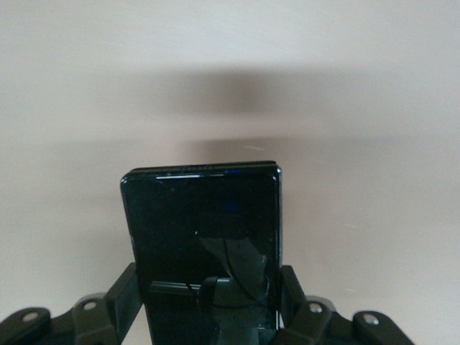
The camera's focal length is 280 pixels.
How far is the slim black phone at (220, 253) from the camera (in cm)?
13.4
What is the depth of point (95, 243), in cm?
25.8
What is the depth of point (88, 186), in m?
0.236
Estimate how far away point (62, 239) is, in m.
0.256
